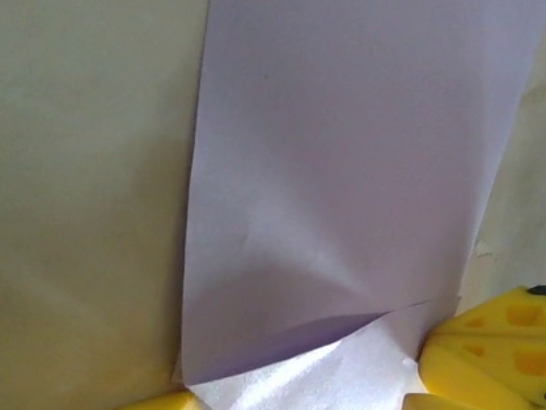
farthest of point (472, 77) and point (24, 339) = point (472, 77)
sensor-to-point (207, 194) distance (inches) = 3.2
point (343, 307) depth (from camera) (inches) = 4.5
